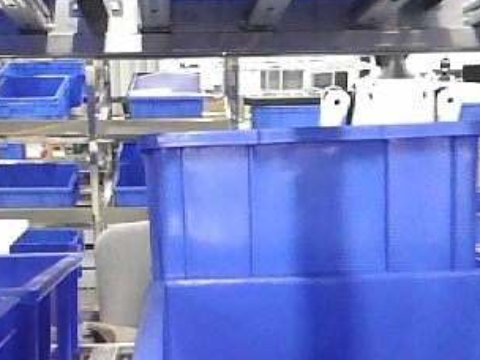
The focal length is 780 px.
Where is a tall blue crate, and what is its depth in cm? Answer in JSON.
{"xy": [371, 198], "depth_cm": 72.2}
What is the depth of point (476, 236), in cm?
76.4
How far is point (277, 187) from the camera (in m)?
0.726
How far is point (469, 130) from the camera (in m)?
0.702
